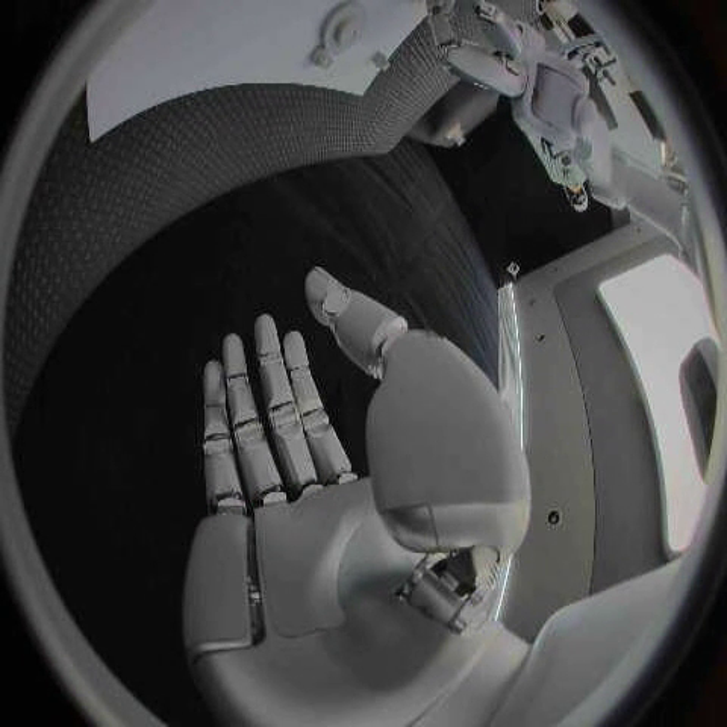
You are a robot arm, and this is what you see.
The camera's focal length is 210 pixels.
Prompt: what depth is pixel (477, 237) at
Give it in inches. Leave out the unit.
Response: 78.1

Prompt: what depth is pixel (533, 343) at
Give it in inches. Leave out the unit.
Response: 63.2

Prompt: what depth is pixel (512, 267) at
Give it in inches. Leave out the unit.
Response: 81.8

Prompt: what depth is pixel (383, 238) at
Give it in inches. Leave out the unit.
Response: 35.2

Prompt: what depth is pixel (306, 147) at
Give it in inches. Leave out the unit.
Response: 10.9

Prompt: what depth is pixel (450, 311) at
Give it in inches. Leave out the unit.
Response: 47.5

